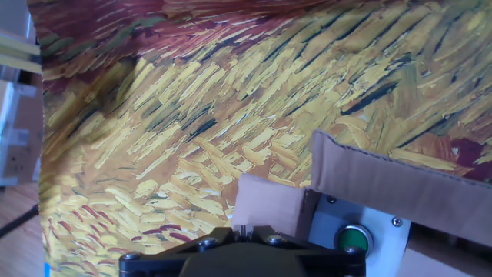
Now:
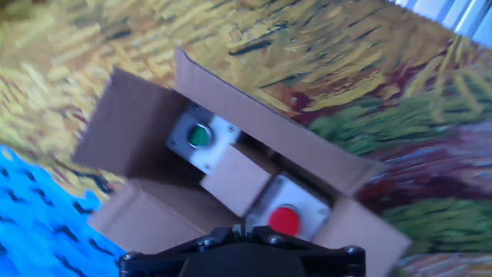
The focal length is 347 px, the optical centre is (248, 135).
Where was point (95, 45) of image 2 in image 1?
[179, 146]
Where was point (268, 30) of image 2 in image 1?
[386, 70]
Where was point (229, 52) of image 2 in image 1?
[341, 112]
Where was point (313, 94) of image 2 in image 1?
[483, 136]
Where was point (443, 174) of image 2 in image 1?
out of view
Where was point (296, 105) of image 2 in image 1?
[461, 157]
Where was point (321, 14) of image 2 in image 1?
[456, 29]
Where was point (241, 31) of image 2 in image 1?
[350, 82]
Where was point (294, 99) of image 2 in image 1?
[456, 150]
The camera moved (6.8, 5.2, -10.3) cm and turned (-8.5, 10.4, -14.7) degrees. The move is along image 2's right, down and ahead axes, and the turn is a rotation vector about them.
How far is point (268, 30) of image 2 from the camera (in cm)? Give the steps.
Same point in image 1: (386, 70)
Lens distortion: small
Corrected for the turn = (386, 70) rotated by (8.5, -10.4, 14.7) degrees = (339, 50)
Disparity in x = 339 − 268 = 71 px
Pixels from centre = 339 − 248 = 91 px
Depth = (focal length × move right − pixels from centre × move ahead) / disparity = (347 × 6.8 − 91 × (-10.3)) / 71 = (2359.6 − (-937.3)) / 71 = 3296.9 / 71 = 46.4 cm
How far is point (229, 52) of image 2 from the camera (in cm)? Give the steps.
Same point in image 1: (341, 112)
Lens distortion: small
Corrected for the turn = (341, 112) rotated by (8.5, -10.4, 14.7) degrees = (287, 78)
Disparity in x = 287 − 229 = 58 px
Pixels from centre = 287 − 248 = 39 px
Depth = (focal length × move right − pixels from centre × move ahead) / disparity = (347 × 6.8 − 39 × (-10.3)) / 58 = (2359.6 − (-401.7)) / 58 = 2761.3 / 58 = 47.6 cm
